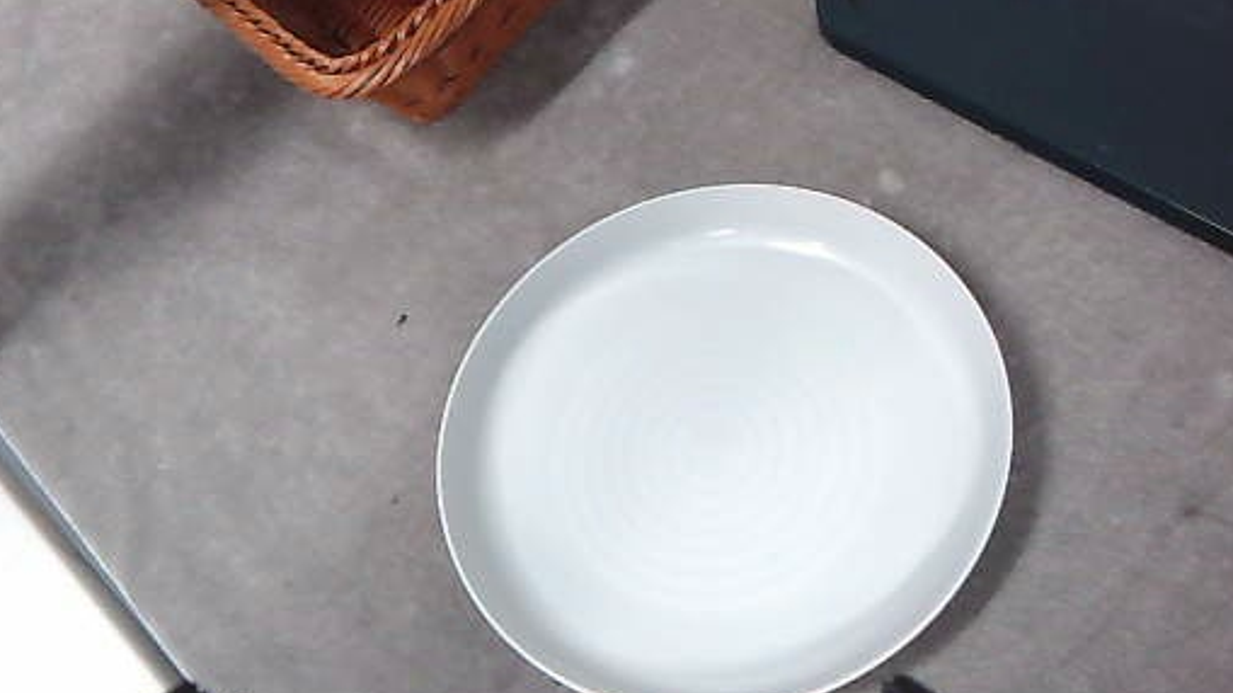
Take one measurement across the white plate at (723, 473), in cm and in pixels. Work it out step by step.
Real size ≈ 18.5 cm
Opposite edges: (436, 473), (1011, 429)
Apparent size = √((1011 - 436)² + (473 - 429)²) = 577 px
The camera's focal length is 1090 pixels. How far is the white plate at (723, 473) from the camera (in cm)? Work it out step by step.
Depth = focal length · real size / apparent size = 1090 · 18.5 / 577 = 34.9 cm
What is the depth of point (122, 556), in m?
0.434
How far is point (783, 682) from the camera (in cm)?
32.4
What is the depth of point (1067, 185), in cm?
36.3
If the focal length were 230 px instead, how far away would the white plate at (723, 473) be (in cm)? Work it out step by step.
Depth = focal length · real size / apparent size = 230 · 18.5 / 577 = 7.4 cm
